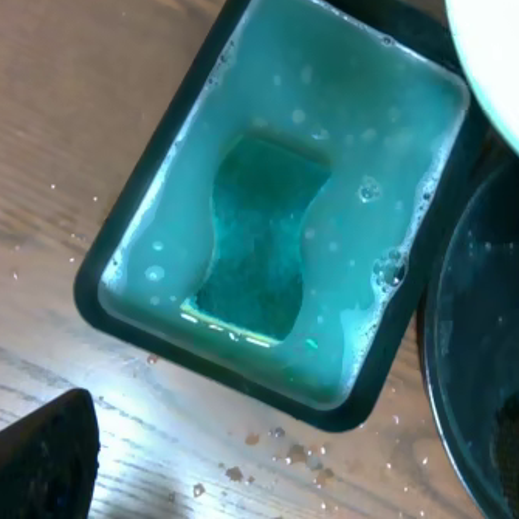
Distance from the claw tips to the rectangular tray seen at <171, 147> is estimated at 26.4 cm.
